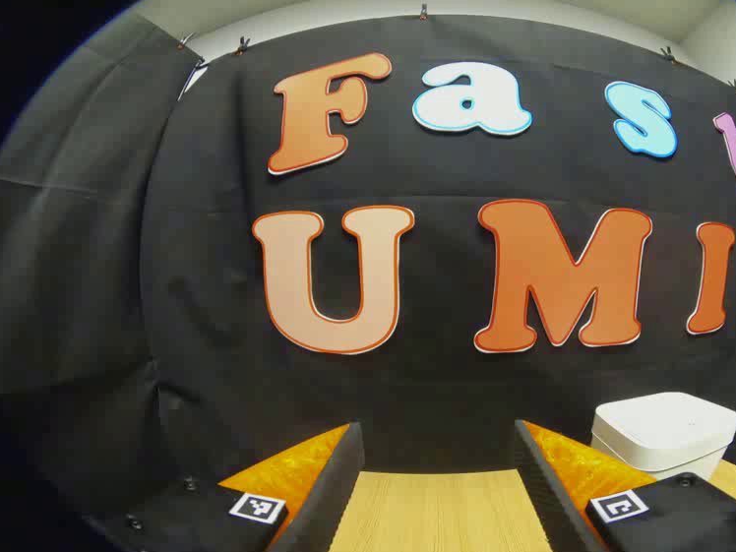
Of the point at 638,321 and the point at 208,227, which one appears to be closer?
the point at 638,321

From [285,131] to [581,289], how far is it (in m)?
0.67

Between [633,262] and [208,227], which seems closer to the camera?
[633,262]

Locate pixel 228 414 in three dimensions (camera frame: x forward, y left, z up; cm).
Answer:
(57.3, 31.7, -32.3)

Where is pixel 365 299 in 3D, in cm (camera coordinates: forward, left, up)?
(53.3, 0.5, -4.5)

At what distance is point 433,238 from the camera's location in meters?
0.51

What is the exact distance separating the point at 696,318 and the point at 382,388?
2.096ft

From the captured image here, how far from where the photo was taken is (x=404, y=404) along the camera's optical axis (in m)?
0.52

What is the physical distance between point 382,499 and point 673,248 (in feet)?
2.62

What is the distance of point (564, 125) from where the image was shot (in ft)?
1.52

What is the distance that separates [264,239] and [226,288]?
5.57 inches

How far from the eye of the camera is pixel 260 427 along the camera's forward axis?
1.891 feet

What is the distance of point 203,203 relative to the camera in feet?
1.92

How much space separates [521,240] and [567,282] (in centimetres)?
11.8

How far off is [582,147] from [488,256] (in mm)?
323

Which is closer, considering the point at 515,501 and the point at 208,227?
the point at 515,501

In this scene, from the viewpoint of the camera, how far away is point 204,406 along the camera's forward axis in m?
0.56

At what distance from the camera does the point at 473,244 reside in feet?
1.63

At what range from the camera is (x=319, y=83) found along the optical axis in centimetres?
56.9

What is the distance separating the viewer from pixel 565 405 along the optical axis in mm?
457

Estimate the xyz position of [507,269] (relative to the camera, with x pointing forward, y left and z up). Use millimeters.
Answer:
(480, -227, 15)
